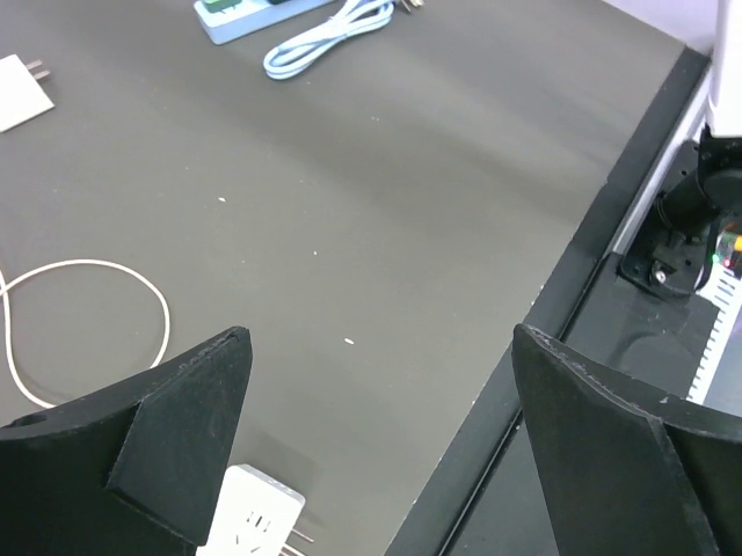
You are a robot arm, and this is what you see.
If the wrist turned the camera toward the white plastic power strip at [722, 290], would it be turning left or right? right
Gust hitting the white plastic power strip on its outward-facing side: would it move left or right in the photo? left
